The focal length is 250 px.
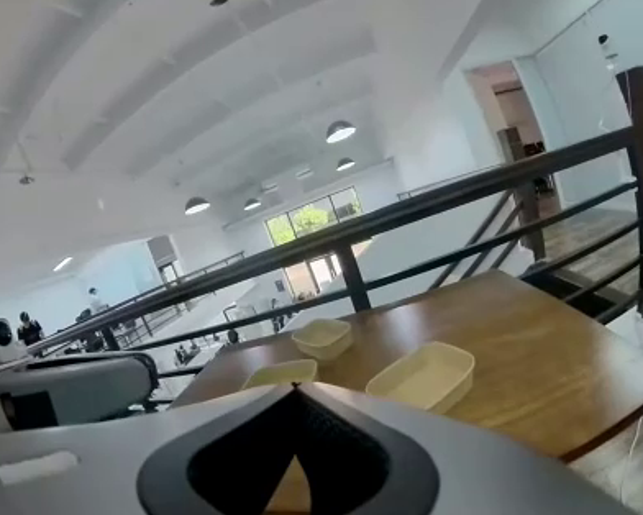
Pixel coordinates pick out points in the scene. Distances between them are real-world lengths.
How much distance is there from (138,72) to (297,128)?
3.098m

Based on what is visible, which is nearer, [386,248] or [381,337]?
[381,337]

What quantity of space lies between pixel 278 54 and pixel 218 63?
83.2 cm

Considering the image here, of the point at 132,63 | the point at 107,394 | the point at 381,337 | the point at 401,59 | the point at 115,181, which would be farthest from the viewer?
the point at 115,181

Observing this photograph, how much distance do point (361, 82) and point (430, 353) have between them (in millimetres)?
4929

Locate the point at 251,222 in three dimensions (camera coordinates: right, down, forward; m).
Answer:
(-1.745, -0.898, 6.077)

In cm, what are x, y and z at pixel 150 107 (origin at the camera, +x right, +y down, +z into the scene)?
(-245.5, -223.4, 285.8)

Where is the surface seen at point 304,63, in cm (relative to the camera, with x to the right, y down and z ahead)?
(-21.6, -296.4, 325.8)

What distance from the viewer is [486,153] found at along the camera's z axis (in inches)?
106.42

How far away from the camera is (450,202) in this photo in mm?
739

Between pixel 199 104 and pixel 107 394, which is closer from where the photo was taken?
pixel 107 394

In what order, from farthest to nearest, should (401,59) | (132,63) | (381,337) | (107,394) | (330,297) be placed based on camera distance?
1. (401,59)
2. (132,63)
3. (330,297)
4. (381,337)
5. (107,394)

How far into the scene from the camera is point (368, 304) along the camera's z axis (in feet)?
2.774

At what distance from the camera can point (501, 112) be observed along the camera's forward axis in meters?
2.694

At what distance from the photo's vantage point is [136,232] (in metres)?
4.297

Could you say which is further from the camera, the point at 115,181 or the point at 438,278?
the point at 115,181

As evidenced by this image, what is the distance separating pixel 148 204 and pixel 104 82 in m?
2.804

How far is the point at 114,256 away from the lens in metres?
4.394

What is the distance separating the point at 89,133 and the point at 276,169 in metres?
3.707

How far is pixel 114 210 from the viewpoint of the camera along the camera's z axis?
12.756ft

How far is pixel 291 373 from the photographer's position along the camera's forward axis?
0.525m

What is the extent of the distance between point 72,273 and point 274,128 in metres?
5.084

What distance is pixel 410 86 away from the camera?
3.125 m
